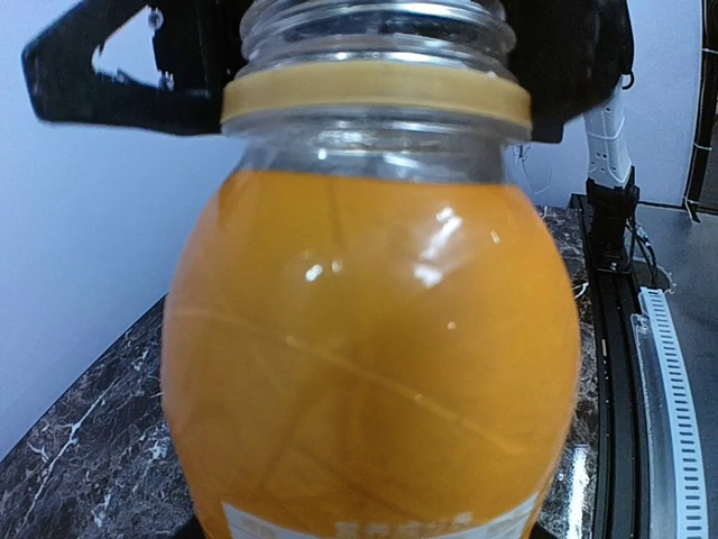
lens-to-point at column 81, row 170 distance: 507 millimeters
depth to the point at column 587, row 241: 593 millimeters
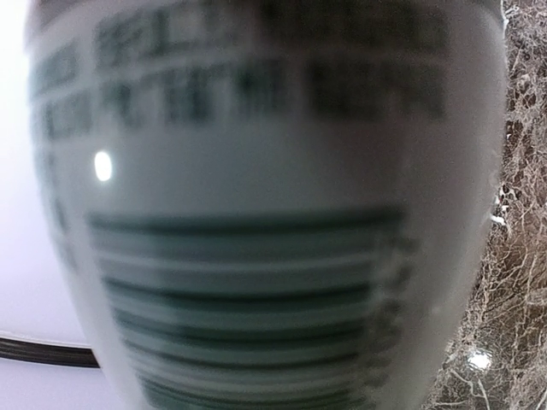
lens-to-point at column 39, row 336 distance: 412 millimeters
depth to the point at column 80, row 368: 435 millimeters
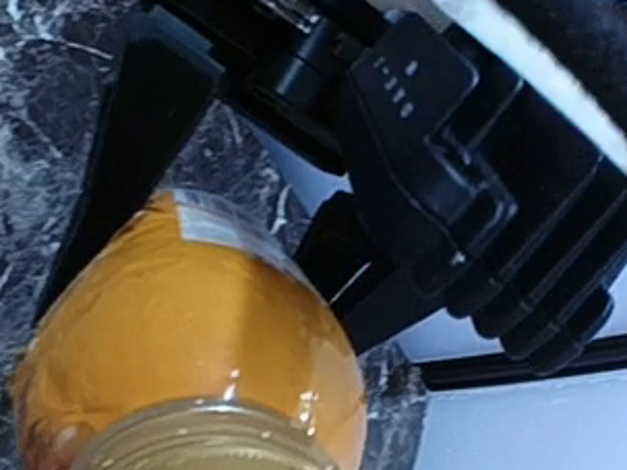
lens-to-point at column 274, row 288 distance: 118 millimeters
depth to the point at column 114, row 164: 141 millimeters
